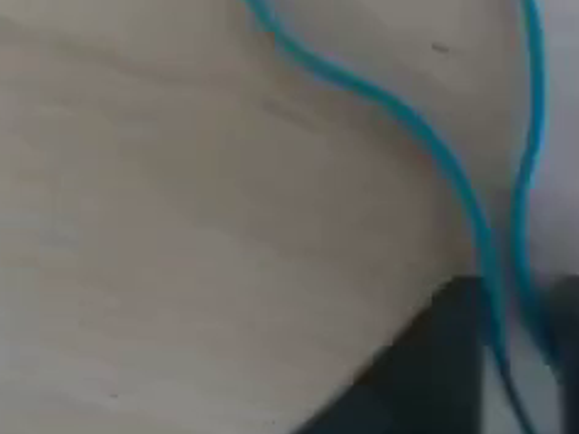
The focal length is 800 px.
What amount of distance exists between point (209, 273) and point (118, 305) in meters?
0.011

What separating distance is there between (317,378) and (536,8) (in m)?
0.052

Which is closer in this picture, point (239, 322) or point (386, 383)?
point (386, 383)

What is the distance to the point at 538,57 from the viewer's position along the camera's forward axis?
0.085m

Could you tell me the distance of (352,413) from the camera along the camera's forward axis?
0.069 m

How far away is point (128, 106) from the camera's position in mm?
91

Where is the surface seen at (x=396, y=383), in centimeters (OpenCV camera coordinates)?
(1.0, 1.6, 7.4)

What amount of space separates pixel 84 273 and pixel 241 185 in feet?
0.070

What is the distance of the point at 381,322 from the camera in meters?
0.099

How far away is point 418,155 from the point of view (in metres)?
0.091

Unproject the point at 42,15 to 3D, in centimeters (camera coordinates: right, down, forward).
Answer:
(-2.5, -2.1, 8.8)

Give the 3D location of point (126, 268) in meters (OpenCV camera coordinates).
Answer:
(-0.018, 0.006, 0.098)

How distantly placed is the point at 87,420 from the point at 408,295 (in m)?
0.043

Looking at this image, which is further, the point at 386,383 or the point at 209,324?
the point at 209,324

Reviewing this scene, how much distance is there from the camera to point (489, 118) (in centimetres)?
8.9

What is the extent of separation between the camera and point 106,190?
0.310 ft

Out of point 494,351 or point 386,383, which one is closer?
point 386,383

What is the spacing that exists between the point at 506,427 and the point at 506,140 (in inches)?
1.48

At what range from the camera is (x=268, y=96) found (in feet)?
0.294

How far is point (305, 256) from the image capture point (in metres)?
0.096
